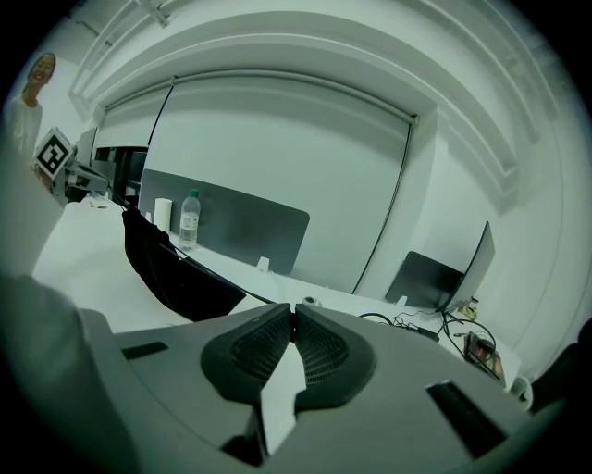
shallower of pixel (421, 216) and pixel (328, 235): Pixel (421, 216).
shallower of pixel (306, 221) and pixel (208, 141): Pixel (306, 221).
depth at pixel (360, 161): 0.644 metres.
